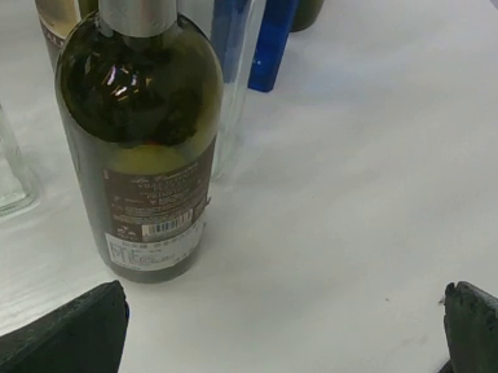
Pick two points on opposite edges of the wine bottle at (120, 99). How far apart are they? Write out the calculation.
Physical span ≈ 6.9 cm
Endpoints: (58, 99), (220, 99)
Span in the image = 220 - 58 = 162 px
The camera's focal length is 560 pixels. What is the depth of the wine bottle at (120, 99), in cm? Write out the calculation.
Depth = focal length * physical span / span in the image = 560 * 6.9 / 162 = 23.9 cm
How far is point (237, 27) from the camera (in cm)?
31.2
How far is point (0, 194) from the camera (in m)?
0.38
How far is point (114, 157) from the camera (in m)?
0.25
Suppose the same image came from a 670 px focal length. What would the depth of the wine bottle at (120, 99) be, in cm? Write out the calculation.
Depth = focal length * physical span / span in the image = 670 * 6.9 / 162 = 28.5 cm
